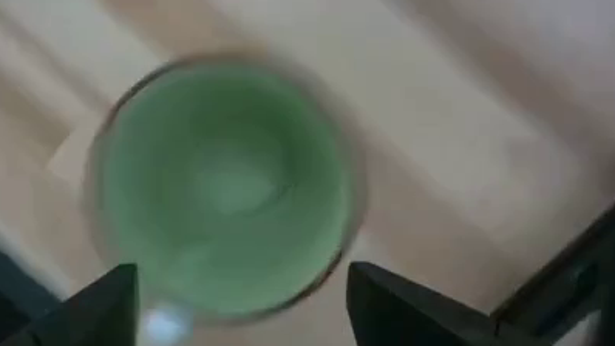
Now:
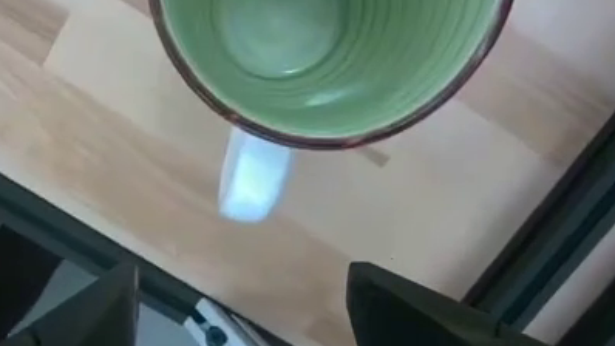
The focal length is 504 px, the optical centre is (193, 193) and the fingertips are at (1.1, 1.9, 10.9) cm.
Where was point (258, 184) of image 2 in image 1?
[171, 318]
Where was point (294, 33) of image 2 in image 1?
[241, 184]
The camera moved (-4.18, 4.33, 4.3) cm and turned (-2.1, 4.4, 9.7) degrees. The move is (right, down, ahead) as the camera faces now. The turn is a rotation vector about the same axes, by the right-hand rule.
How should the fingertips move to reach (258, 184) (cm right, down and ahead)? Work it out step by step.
In image 1: (171, 318)
Lens distortion: small
Without the rotation = (171, 318) rotated by (2.1, -4.4, -9.7) degrees = (152, 304)
Disparity in y = 304 - 184 = 120 px
Pixels from centre = 304 - 193 = 111 px
Depth = (focal length * move down - pixels from centre * move ahead) / disparity = (504 * 4.33 - 111 * 4.3) / 120 = (2182.32 - 477.3) / 120 = 1705.02 / 120 = 14.2 cm
Right of the camera = (x - centre x) * depth / focal length = (258 - 193) * 14.2 / 504 = 1.8 cm
Down from the camera = (y - centre y) * depth / focal length = (184 - 193) * 14.2 / 504 = -0.3 cm
Offset = (right, down, depth) - fingertips = (1.8, -0.3, 14.2) - (1.1, 1.9, 10.9) = (0.7, -2.2, 3.3) cm
If I closed now, would that point be between the fingertips? no
